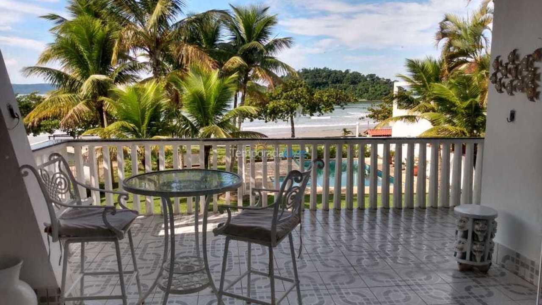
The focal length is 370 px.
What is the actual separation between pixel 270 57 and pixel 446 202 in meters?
12.2

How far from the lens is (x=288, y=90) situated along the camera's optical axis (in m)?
24.0

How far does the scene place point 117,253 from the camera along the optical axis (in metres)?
2.09

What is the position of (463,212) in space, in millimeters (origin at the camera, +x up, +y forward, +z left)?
(-453, 2826, -1452)

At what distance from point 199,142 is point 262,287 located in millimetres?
2128

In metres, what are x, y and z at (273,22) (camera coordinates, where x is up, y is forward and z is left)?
(5.62, 16.17, -0.12)

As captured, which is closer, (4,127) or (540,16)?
(4,127)

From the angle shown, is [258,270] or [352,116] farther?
[352,116]

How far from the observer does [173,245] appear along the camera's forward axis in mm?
2357

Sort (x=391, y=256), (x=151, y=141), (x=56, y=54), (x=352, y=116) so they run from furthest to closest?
(x=352, y=116) → (x=56, y=54) → (x=151, y=141) → (x=391, y=256)

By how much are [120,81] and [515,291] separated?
44.3ft

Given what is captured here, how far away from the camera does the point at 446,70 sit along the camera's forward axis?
13.2m

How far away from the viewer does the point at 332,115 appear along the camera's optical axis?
30625mm

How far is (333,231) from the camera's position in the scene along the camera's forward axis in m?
3.79

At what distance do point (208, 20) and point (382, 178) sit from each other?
11.5m

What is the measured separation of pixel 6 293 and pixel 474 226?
3.00 m

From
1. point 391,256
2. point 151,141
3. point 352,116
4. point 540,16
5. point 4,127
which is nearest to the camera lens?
point 4,127

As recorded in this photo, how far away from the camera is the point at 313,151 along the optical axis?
14.3ft

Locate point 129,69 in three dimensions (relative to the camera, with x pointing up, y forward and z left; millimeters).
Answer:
(3025, 13656, 5160)

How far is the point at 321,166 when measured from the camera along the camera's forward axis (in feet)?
7.57

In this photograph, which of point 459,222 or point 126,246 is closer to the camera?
point 459,222

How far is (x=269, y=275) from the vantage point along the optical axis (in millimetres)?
2115

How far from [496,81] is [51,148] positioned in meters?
3.95
